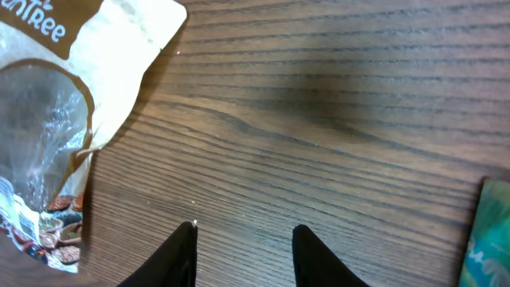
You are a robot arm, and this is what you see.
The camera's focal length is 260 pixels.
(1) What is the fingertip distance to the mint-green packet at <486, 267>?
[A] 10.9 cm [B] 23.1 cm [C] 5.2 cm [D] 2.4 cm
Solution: A
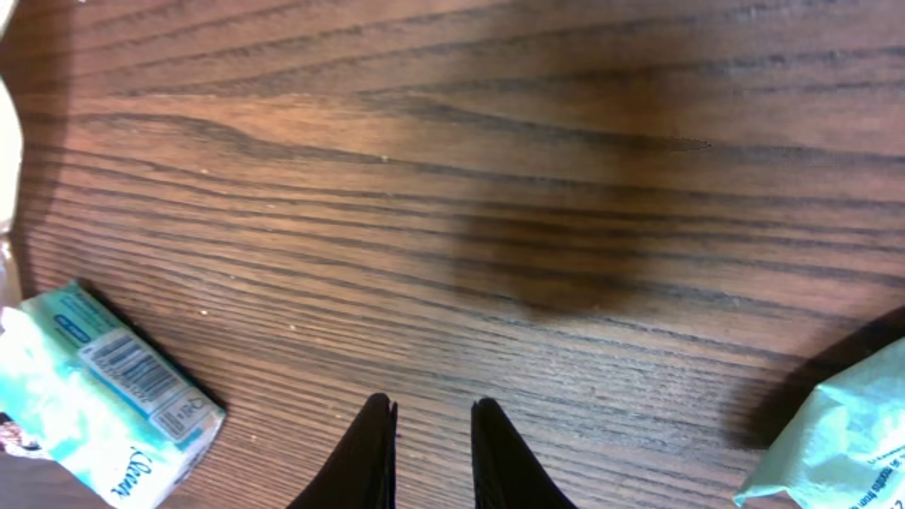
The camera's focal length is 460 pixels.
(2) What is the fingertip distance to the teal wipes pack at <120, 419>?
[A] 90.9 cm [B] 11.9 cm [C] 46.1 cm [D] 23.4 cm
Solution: B
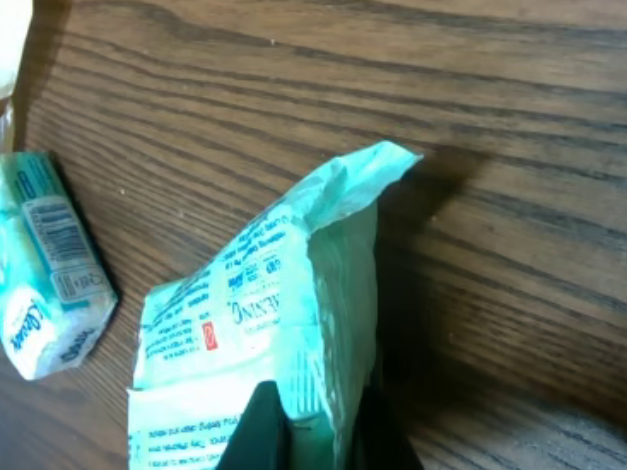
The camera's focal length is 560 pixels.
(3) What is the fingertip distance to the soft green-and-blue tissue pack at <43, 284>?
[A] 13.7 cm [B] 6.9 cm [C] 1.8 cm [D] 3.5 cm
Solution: A
